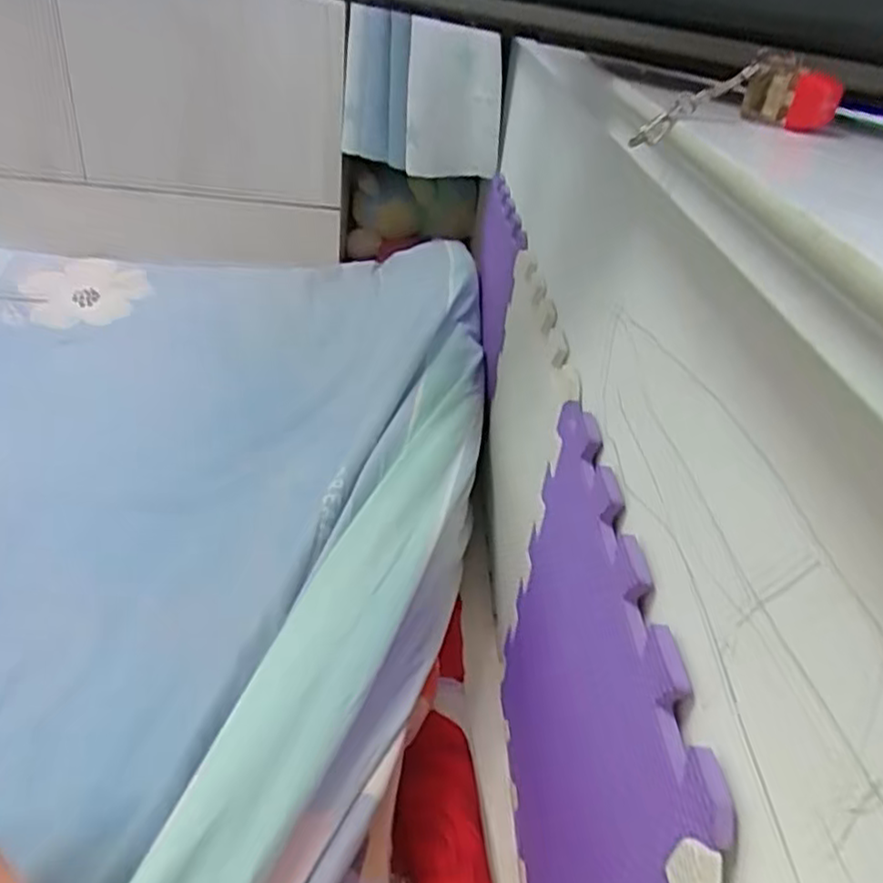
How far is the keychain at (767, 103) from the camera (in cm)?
26.4
